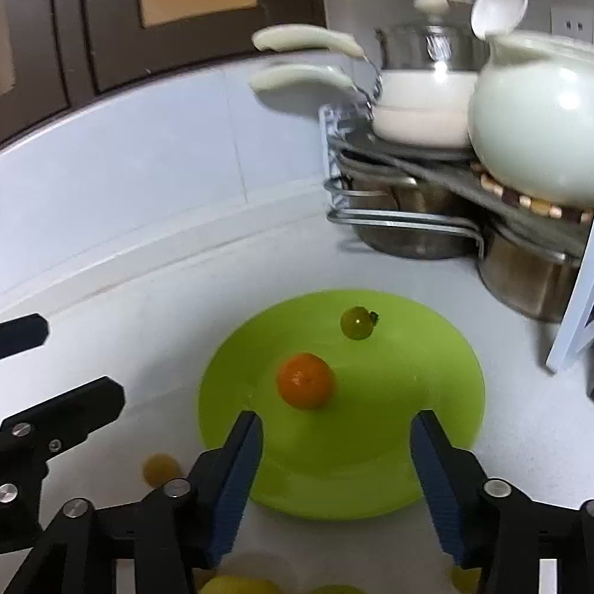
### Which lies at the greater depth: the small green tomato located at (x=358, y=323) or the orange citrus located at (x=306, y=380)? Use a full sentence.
In terms of distance to the camera, between the small green tomato located at (x=358, y=323) and the orange citrus located at (x=306, y=380) the larger belongs to the small green tomato.

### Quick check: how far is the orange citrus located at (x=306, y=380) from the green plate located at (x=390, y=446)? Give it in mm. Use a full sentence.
Measured in 3D, the distance from the orange citrus located at (x=306, y=380) to the green plate located at (x=390, y=446) is 75 mm.

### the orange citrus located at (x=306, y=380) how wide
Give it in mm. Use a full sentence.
The true width of the orange citrus located at (x=306, y=380) is 43 mm.

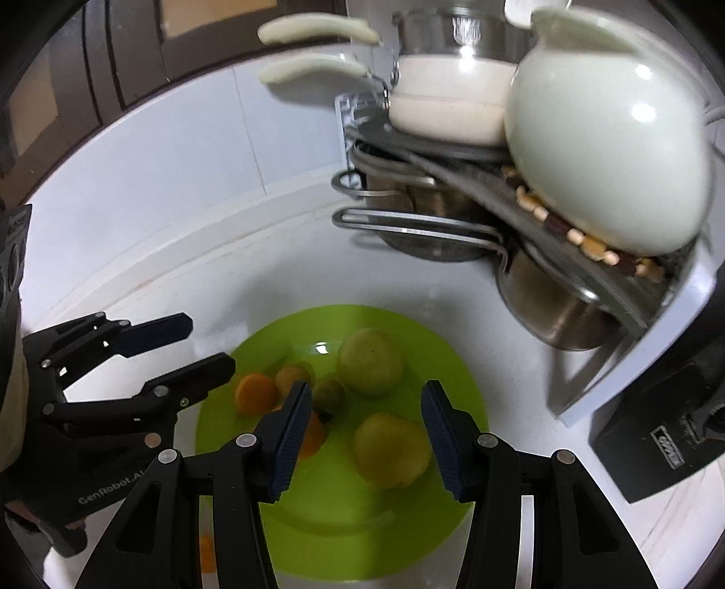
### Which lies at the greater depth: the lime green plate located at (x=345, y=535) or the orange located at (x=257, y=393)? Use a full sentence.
In terms of distance to the camera, between the lime green plate located at (x=345, y=535) and the orange located at (x=257, y=393) the larger belongs to the orange.

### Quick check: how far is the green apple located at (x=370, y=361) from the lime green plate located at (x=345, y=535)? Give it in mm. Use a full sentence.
Measured in 3D, the distance from the green apple located at (x=370, y=361) to the lime green plate located at (x=345, y=535) is 123 mm.

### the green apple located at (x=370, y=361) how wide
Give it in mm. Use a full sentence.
The true width of the green apple located at (x=370, y=361) is 50 mm.

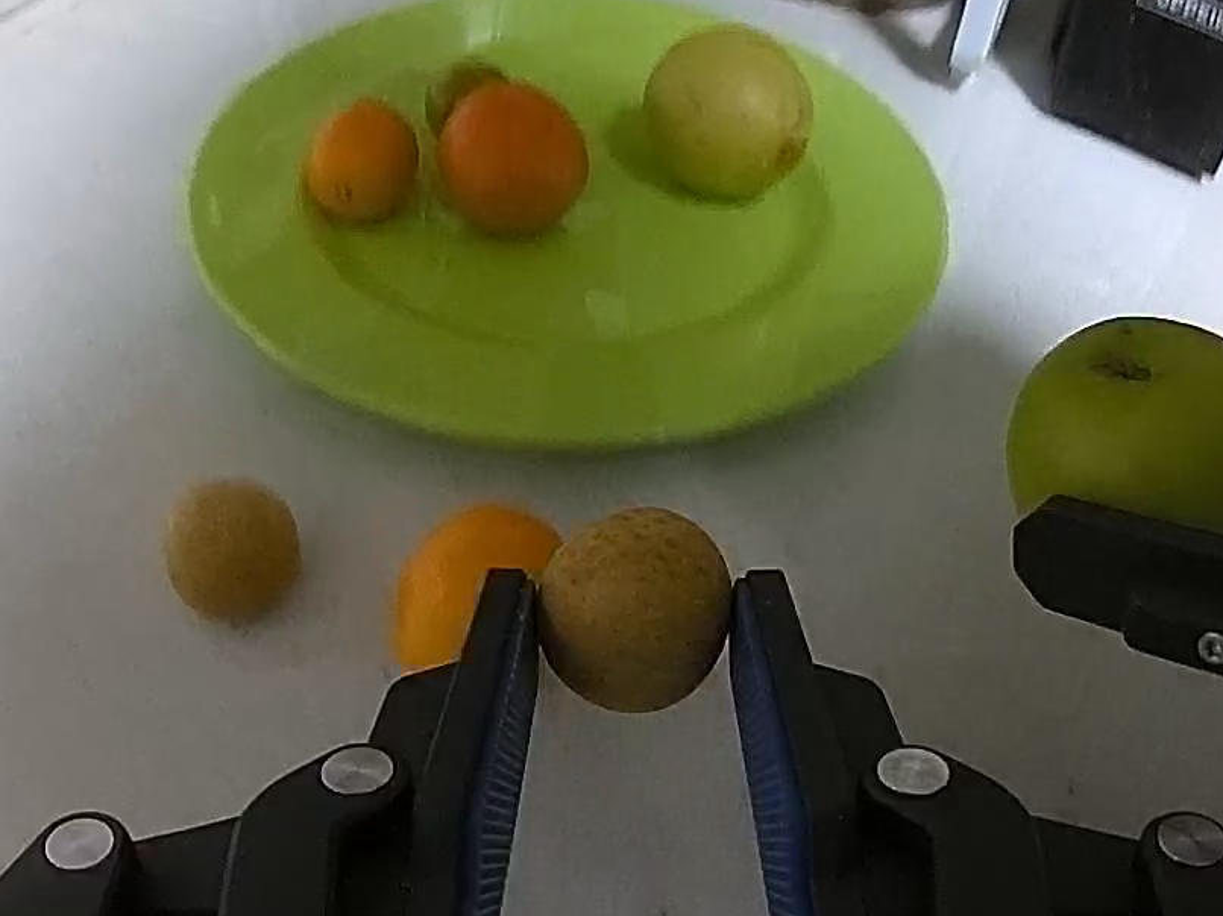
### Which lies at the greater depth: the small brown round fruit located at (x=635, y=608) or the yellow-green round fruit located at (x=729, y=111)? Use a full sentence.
In terms of distance to the camera, between the small brown round fruit located at (x=635, y=608) and the yellow-green round fruit located at (x=729, y=111) the larger belongs to the yellow-green round fruit.

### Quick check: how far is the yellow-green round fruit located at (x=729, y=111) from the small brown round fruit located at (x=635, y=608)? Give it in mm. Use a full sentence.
Measured in 3D, the distance from the yellow-green round fruit located at (x=729, y=111) to the small brown round fruit located at (x=635, y=608) is 175 mm.

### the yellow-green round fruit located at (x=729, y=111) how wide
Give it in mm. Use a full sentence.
The true width of the yellow-green round fruit located at (x=729, y=111) is 51 mm.

